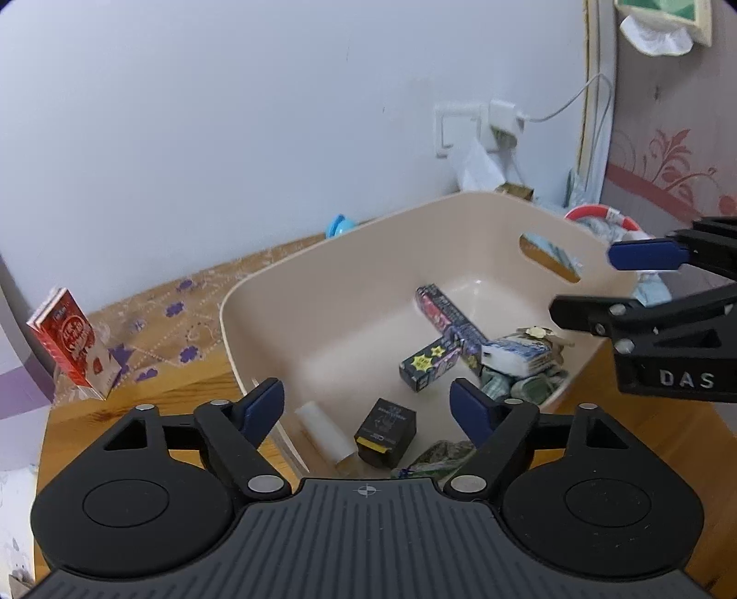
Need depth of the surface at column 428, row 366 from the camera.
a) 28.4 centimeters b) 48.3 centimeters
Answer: a
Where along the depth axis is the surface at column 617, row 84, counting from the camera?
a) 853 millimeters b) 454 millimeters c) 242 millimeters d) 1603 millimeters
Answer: b
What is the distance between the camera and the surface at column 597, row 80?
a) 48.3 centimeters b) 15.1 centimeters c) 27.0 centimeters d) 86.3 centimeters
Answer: a
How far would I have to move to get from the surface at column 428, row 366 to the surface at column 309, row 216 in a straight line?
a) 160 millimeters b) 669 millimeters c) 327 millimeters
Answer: c
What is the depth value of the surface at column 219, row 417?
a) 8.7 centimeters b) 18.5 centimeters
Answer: a
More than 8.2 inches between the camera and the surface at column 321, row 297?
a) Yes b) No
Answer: a
